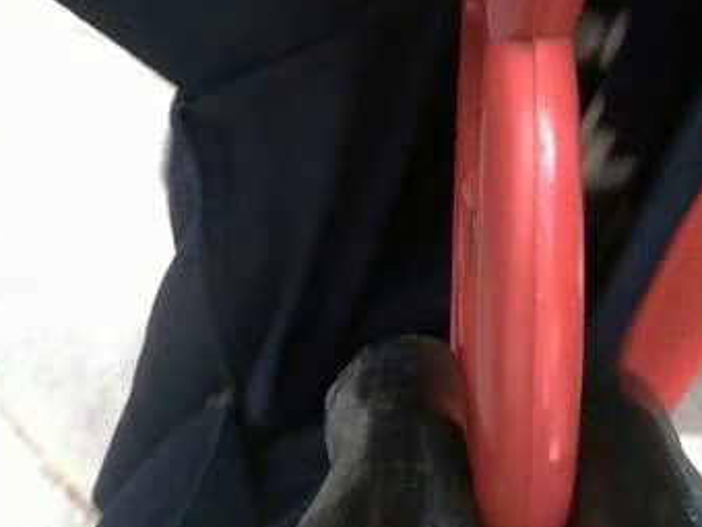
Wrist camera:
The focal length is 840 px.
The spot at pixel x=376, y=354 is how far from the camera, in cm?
I'd estimate 8.7 centimetres.
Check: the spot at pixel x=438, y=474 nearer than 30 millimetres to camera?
No.
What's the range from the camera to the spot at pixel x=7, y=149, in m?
Around 0.868 metres.
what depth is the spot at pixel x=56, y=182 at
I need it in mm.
That's 864 millimetres.
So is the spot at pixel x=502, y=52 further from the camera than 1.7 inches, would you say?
Yes.
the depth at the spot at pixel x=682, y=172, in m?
Around 0.084 metres.
